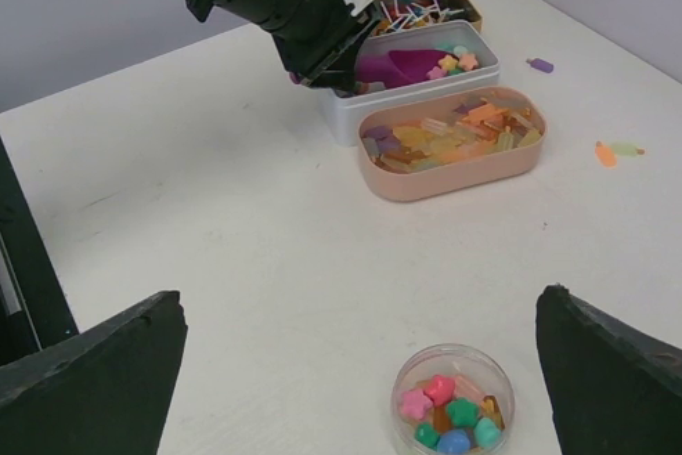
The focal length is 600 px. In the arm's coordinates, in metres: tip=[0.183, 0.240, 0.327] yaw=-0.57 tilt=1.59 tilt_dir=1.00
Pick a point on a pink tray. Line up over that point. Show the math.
Pink tray: at (397, 187)
Spot straight below the gripper: below the image
Offset right in the image ~ 0.028 m
Offset up in the image ~ 0.320 m
Image right, in the arm's axes = (cos(yaw), sin(yaw)) = (cos(-0.57), sin(-0.57)) = (0.842, -0.540)
Image up, in the arm's axes = (-sin(yaw), cos(yaw)) = (0.540, 0.842)
Move = offset right * image right + offset up * image up = 0.028 * (0.842, -0.540) + 0.320 * (0.540, 0.842) = (0.196, 0.254) m
Target = tip + move = (0.183, 0.240) + (0.196, 0.254) = (0.379, 0.494) m
Length of the move = sqrt(0.196**2 + 0.254**2) = 0.321 m
Lined up to begin with (within 0.02 m)? 0.321 >= 0.02, so no
